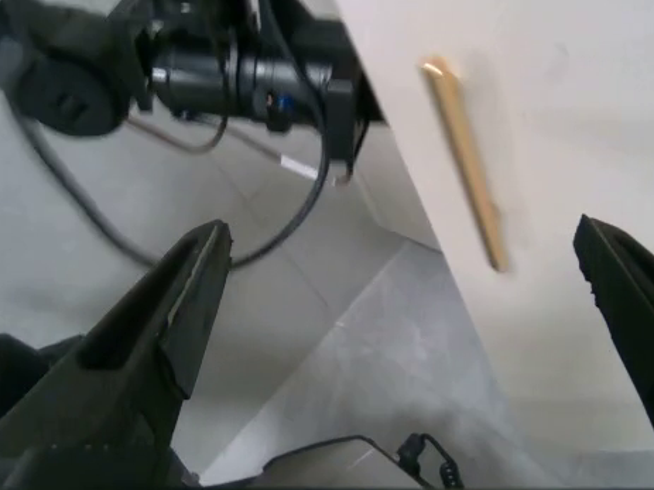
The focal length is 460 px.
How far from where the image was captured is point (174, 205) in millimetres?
783

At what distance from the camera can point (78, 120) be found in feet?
0.966

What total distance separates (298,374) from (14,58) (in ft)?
2.964

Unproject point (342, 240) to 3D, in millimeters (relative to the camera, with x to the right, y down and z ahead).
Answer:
(37, -9, 1016)

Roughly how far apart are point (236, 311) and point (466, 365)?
457 mm

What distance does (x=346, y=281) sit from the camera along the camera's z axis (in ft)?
3.503

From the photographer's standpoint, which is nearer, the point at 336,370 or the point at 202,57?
the point at 202,57

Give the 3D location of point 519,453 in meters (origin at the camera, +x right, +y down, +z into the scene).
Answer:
(0.312, 0.340, 0.718)

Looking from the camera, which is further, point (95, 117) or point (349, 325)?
point (349, 325)

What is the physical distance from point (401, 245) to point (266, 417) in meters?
0.506

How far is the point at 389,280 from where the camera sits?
105.2cm

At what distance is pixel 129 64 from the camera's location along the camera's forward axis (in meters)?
0.281

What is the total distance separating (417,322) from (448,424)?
215mm

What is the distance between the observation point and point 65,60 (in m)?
0.271

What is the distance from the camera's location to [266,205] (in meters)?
0.879

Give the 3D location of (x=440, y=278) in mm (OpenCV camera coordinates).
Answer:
(245, 73, 975)

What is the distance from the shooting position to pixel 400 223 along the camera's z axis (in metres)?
0.996

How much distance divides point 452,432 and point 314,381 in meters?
0.345

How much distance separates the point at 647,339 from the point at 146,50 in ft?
0.964

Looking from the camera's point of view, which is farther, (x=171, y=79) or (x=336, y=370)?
(x=336, y=370)

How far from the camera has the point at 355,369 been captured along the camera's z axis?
3.251ft
